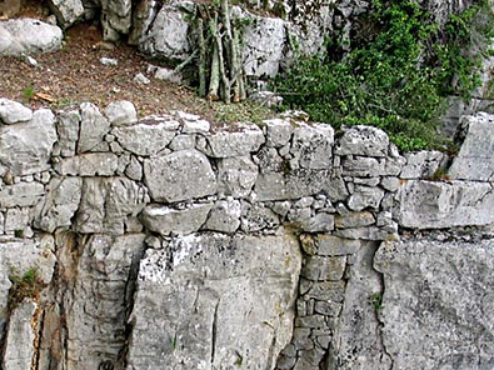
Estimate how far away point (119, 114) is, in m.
9.172
